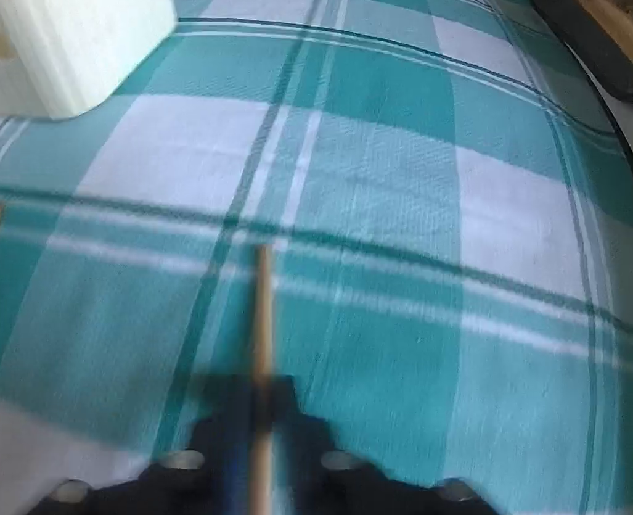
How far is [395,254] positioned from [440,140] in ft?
0.264

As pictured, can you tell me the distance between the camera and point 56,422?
105 mm

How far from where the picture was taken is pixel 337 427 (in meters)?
0.121

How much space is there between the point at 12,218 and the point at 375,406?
18.5cm

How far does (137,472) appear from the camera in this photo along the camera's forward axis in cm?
10.4

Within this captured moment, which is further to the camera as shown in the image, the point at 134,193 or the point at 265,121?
the point at 265,121

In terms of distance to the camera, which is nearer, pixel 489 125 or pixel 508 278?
pixel 508 278

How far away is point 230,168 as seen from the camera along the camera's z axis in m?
0.166

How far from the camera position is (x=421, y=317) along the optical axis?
0.143m

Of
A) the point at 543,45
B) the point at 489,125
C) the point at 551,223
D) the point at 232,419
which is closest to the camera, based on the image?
the point at 232,419

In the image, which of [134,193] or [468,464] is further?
[134,193]

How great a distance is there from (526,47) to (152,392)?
15.78 inches

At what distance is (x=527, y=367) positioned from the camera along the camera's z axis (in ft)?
0.457

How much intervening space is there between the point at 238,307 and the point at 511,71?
0.907 ft

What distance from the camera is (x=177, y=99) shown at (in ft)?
0.612

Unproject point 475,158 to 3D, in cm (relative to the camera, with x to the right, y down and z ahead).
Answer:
(8.8, -5.5, 19.0)

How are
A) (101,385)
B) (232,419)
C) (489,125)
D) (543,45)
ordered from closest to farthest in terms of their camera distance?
1. (232,419)
2. (101,385)
3. (489,125)
4. (543,45)

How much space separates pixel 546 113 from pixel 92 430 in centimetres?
32.7

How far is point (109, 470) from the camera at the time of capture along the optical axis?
0.332ft

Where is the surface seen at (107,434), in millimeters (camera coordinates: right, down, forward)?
(-72, 62, 107)

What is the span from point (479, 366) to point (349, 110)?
0.462 ft

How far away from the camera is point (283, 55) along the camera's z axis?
0.214m

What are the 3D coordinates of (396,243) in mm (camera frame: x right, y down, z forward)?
(34, -6, 158)
